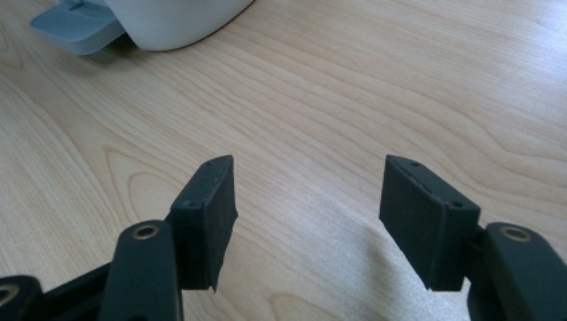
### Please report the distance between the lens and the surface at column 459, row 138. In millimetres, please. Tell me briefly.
145 mm.

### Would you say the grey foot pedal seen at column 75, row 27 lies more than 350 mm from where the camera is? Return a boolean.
False

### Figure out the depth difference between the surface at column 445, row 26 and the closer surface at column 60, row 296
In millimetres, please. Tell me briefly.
Looks like 136 mm.

